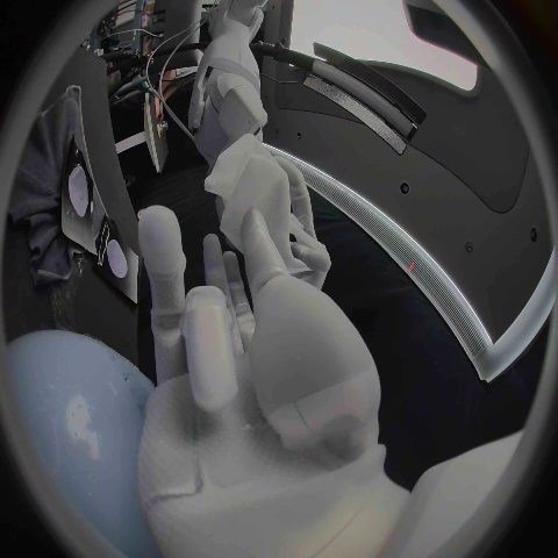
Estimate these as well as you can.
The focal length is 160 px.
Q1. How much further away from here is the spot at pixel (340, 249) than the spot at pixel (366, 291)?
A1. approximately 21 cm

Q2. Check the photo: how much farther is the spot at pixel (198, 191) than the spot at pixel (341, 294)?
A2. approximately 56 cm

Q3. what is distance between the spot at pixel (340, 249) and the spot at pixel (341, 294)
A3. approximately 37 cm

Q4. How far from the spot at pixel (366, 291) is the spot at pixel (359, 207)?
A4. approximately 73 cm

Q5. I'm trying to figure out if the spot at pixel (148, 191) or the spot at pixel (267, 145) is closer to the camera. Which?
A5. the spot at pixel (148, 191)

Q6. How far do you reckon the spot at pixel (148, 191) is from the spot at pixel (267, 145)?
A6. approximately 185 cm

